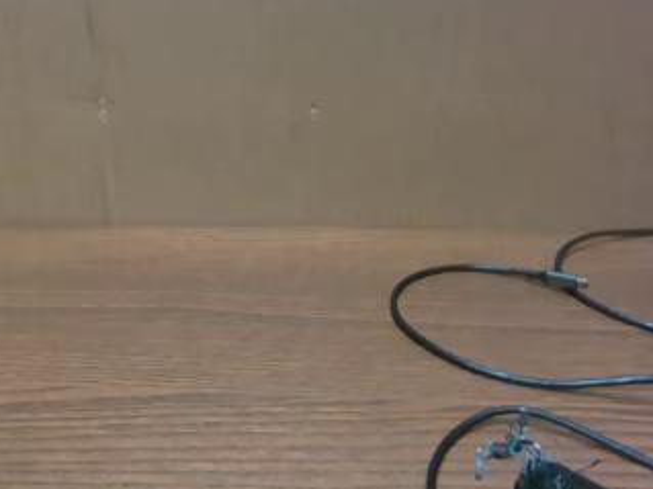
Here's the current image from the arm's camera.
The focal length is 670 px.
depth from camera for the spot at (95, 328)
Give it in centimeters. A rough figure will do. approx. 46 centimeters
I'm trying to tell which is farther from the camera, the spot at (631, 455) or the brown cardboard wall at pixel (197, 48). the brown cardboard wall at pixel (197, 48)
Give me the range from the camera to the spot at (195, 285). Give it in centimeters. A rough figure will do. approx. 52 centimeters
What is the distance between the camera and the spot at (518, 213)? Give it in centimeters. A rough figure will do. approx. 64 centimeters
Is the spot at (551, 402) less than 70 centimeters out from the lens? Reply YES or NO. YES
